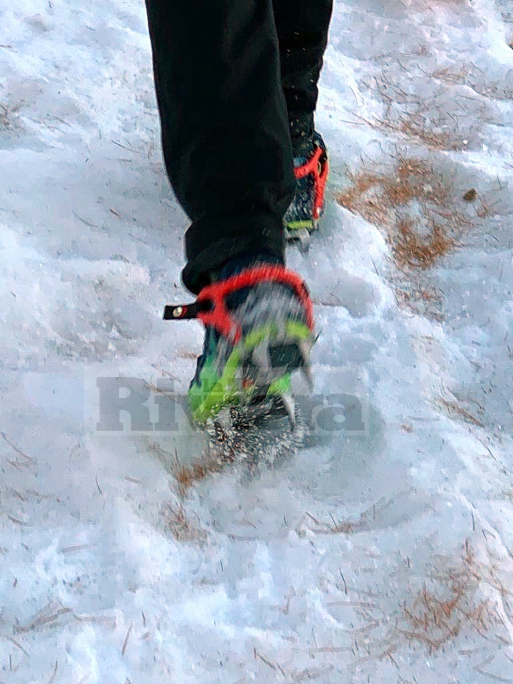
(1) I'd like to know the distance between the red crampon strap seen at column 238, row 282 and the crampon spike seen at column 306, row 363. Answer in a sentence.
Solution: It comes to 4 inches.
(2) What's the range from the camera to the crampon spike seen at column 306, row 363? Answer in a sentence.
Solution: It's 43 inches away.
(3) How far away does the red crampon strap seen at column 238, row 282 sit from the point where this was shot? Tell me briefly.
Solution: Maybe 42 inches.
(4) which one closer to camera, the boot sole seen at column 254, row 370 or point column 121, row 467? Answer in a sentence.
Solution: That would be the boot sole seen at column 254, row 370.
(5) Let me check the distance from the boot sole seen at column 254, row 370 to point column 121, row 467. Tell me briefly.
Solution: approx 10 inches
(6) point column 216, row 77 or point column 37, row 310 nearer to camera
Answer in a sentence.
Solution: It's point column 216, row 77.
